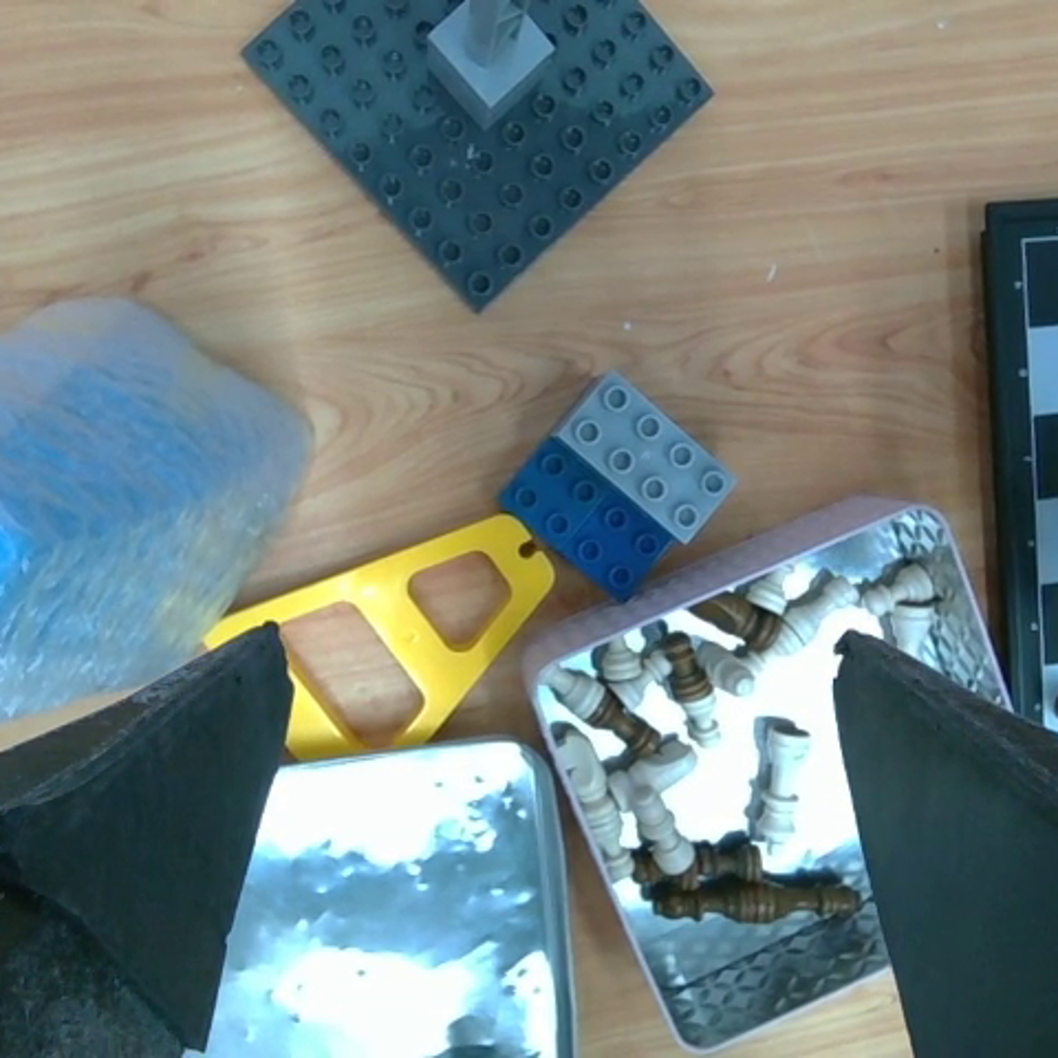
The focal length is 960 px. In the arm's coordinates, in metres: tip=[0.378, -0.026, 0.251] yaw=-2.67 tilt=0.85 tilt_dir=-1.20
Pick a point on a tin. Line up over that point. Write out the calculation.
Tin: at (765, 981)
Spot straight below the gripper: (492, 554)
Gap right in the image ≈ 0.117 m
Gap up in the image ≈ -0.178 m
Image right, in the arm's axes = (cos(yaw), sin(yaw)) = (cos(-2.67), sin(-2.67)) = (-0.891, -0.454)
Image up, in the arm's axes = (-sin(yaw), cos(yaw)) = (0.454, -0.891)
Move = gap right × image right + gap up × image up = 0.117 × (-0.891, -0.454) + (-0.178) × (0.454, -0.891) = (-0.185, 0.105) m
Goal = tip + move = (0.378, -0.026) + (-0.185, 0.105) = (0.193, 0.079) m
Length of the move = √((-0.185)² + 0.105²) = 0.213 m
Lined up before moving (within 0.02 m)? 0.213 ≥ 0.02, so no
